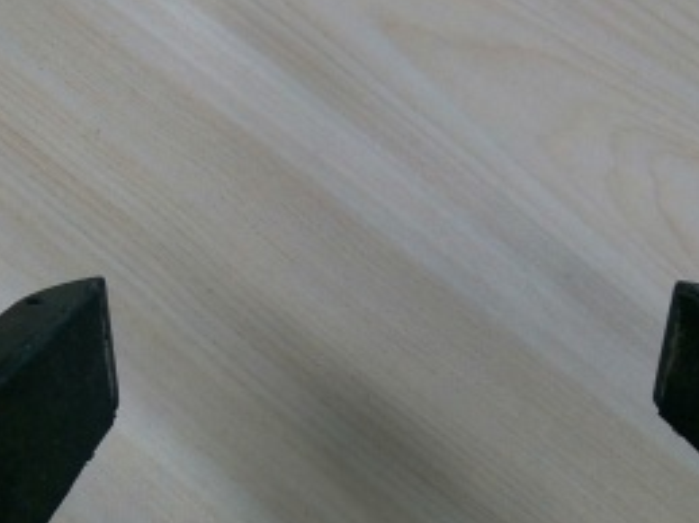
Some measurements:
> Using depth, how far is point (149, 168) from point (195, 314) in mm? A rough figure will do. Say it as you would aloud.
Forty-two millimetres.
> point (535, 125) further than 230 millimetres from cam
No.
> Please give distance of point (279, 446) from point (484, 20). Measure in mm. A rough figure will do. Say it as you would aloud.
One hundred thirty-six millimetres.
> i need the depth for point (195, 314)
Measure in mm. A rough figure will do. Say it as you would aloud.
One hundred fifty millimetres.
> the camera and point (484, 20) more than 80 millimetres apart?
Yes.
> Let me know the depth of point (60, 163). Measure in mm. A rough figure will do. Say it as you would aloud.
One hundred fifty-five millimetres.
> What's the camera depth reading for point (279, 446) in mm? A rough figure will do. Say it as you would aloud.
One hundred forty-five millimetres.
